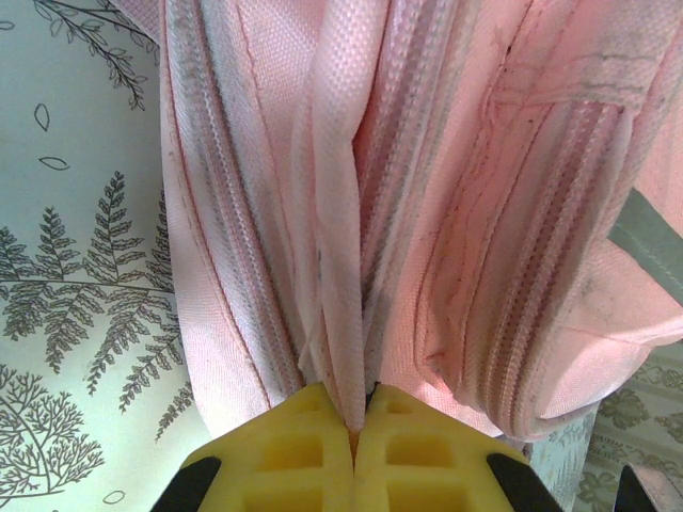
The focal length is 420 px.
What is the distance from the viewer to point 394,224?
0.251 ft

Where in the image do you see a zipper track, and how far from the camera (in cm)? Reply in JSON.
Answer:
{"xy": [376, 248], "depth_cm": 7.8}

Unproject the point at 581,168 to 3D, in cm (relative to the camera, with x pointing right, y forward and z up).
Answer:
(5.0, 8.7, 1.9)

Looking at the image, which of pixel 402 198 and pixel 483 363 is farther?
pixel 483 363

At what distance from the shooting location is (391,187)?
0.243 feet

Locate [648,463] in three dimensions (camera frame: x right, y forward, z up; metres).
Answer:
(0.472, 0.641, -0.322)

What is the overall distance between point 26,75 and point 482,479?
140 millimetres

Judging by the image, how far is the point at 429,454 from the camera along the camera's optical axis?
71 mm

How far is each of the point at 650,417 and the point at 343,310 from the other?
80.8 cm

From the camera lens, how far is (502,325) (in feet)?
0.334

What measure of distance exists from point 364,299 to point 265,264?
38 millimetres

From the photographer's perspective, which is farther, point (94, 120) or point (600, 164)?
point (94, 120)

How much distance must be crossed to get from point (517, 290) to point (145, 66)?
0.127 m

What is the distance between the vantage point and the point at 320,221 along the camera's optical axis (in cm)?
7.6

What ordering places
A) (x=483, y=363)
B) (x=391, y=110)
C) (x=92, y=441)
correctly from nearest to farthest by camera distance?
(x=391, y=110) → (x=483, y=363) → (x=92, y=441)

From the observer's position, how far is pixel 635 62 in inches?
3.15

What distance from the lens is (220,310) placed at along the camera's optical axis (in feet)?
0.396

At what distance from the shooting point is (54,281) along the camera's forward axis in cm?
11.8
